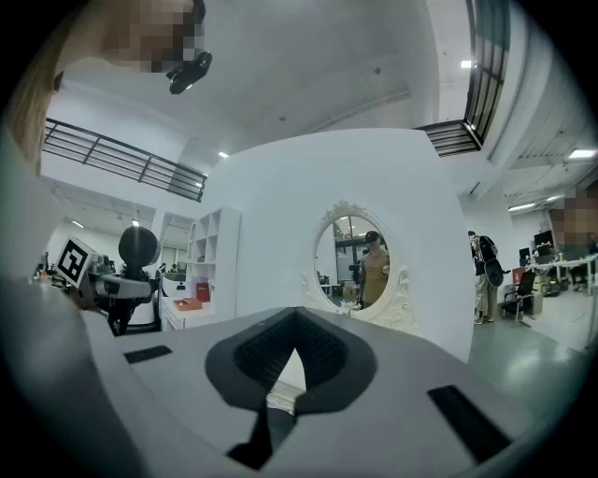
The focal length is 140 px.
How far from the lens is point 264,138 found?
14.233 feet

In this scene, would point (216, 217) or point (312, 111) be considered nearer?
point (216, 217)

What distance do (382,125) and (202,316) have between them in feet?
18.561

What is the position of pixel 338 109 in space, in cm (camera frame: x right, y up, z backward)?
(132.6, 418.7, -358.6)

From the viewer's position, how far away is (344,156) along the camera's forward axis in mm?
986

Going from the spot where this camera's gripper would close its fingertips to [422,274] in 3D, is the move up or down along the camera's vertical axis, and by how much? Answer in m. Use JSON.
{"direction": "down", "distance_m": 0.134}

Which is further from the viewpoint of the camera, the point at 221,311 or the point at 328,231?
the point at 221,311

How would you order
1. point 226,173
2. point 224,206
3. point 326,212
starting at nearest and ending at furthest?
point 326,212 → point 224,206 → point 226,173

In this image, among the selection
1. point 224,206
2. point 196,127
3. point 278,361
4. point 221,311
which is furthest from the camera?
point 196,127

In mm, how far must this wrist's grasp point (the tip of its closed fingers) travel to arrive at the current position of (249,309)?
1439

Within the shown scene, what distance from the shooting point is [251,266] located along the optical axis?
135.8cm

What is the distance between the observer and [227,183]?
2211mm

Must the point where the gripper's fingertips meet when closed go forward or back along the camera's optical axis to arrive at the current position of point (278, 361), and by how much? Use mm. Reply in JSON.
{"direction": "back", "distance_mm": 27}

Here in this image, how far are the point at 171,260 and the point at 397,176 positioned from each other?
636.6cm

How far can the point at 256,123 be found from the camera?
386.5 cm

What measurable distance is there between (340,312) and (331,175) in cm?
95.4

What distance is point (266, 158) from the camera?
5.394 ft

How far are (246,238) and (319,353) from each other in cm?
154.1

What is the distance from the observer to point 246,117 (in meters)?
3.613

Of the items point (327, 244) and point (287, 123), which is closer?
point (327, 244)

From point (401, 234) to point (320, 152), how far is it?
3.104 ft

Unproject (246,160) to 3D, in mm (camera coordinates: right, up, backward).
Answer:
(-827, 1233, -2008)

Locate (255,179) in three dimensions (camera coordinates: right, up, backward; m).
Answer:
(-0.538, 0.729, -1.667)

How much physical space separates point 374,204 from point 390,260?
347mm

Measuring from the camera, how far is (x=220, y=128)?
12.243 feet

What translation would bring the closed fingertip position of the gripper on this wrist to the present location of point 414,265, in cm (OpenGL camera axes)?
(60.8, -9.4, -49.5)

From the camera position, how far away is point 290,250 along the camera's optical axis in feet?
3.660
